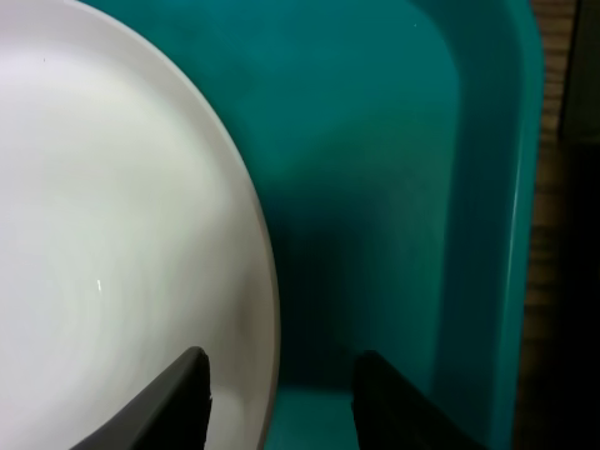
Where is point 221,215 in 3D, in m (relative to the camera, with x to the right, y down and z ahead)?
(-0.022, -0.003, 0.115)

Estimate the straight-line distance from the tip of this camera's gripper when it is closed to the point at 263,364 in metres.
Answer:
0.019

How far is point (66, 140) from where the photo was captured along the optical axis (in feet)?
0.398

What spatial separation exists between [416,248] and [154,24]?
4.17 inches

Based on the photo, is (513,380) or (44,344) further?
(44,344)

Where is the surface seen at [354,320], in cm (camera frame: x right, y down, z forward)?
(1.5, 2.7, 11.6)

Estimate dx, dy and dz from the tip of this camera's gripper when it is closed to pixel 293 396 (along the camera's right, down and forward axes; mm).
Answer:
(3, 15, 21)

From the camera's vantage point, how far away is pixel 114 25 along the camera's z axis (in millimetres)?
111

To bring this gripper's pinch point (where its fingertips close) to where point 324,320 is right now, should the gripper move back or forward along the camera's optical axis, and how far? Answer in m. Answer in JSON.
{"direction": "forward", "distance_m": 0.022}

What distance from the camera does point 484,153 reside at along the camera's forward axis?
4.28 inches

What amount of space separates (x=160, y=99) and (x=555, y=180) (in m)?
0.112

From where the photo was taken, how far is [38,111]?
0.122 meters

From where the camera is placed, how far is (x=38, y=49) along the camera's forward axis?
0.390ft

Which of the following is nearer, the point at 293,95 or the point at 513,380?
the point at 513,380

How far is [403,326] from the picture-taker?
0.375ft

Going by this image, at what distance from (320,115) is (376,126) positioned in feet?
0.055

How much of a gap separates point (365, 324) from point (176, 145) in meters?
0.075

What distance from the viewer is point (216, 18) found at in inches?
4.87

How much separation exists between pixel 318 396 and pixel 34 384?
0.087m

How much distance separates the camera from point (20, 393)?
0.121m

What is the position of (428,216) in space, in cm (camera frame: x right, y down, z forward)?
(3.6, -0.2, 11.5)

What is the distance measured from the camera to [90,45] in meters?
0.116

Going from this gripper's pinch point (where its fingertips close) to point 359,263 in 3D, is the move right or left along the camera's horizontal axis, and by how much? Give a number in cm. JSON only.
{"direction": "right", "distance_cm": 2.2}

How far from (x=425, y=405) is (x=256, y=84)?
0.096m
